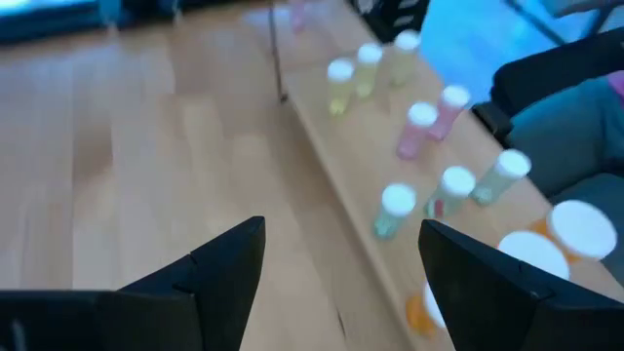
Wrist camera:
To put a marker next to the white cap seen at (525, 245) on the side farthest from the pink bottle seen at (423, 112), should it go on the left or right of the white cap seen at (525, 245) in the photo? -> right
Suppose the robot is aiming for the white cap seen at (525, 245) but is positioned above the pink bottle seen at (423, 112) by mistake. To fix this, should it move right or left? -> right
